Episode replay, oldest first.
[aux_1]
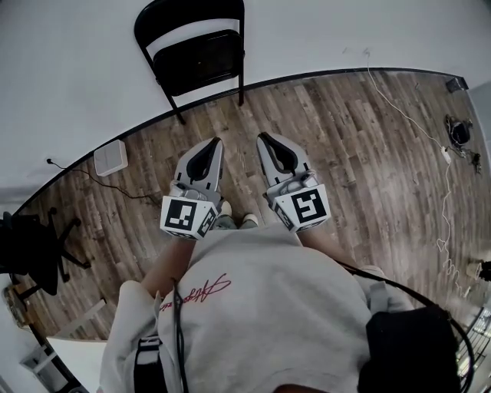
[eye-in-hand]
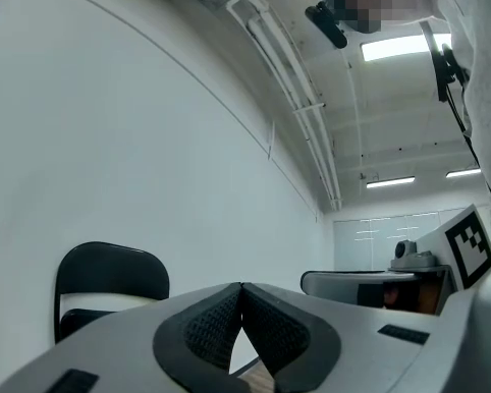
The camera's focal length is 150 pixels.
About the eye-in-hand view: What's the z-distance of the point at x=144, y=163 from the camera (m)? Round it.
around 0.6 meters
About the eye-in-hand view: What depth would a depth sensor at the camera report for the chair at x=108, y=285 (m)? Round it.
around 0.4 meters
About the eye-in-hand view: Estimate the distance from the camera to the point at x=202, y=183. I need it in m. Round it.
around 0.8 meters
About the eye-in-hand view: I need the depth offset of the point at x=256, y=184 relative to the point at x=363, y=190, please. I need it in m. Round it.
around -2.3 meters
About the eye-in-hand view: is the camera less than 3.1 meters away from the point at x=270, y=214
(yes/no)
yes
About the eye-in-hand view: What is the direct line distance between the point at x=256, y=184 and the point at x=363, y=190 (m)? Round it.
around 3.9 meters
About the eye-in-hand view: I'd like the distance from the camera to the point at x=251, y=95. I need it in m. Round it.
around 1.5 meters
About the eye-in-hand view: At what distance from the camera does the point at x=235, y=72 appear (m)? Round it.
around 1.3 meters
